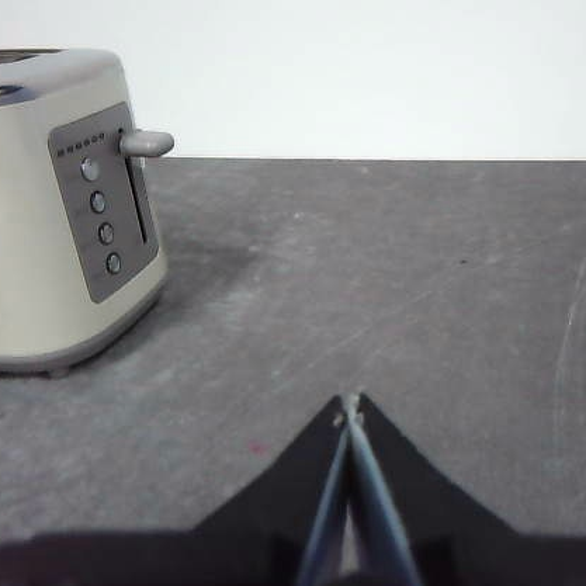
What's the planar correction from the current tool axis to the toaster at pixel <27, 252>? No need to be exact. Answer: Move 179 millimetres left and 37 millimetres down.
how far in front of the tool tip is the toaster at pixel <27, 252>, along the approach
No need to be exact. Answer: 233 millimetres ahead.
